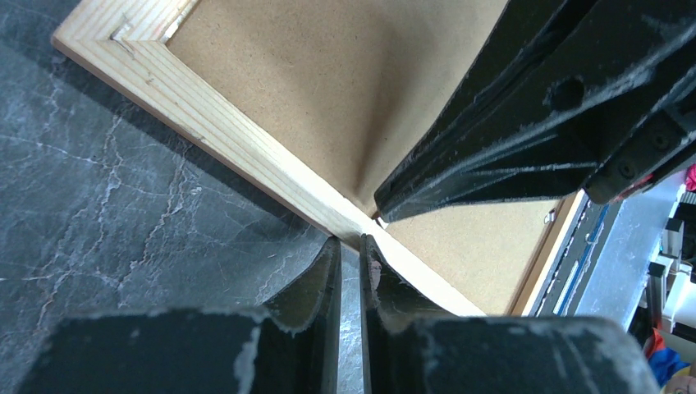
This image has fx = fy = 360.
Operator: What is the distance between pixel (397,57) and pixel (355,118), measured point to point? Measure in centimeters. Return JSON.
Robot: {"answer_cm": 3.4}
Operator: does the camera sit more than 30 cm from pixel (397,57)
Return JSON.
Robot: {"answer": false}
Operator: Range to pixel (142,98)? Measure in centimeters. Return JSON.
Robot: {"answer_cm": 9.1}
Operator: Is pixel (357,278) in excess of 5 cm from the lens? Return JSON.
Robot: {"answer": true}
Operator: Say the depth of pixel (110,203). Measure in centimeters. Return JSON.
Robot: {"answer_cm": 10.5}
Operator: I'd like the distance from the camera to pixel (330,146). Measure in centimeters. Return JSON.
Robot: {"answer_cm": 14.0}
Operator: Estimate how far pixel (142,98) lies from pixel (110,203) in the physical scene. Measure in centimeters. Return JSON.
Robot: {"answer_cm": 3.6}
Operator: Estimate how far from the lens pixel (355,118) is. Measure in centimeters. Return JSON.
Robot: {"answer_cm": 14.5}
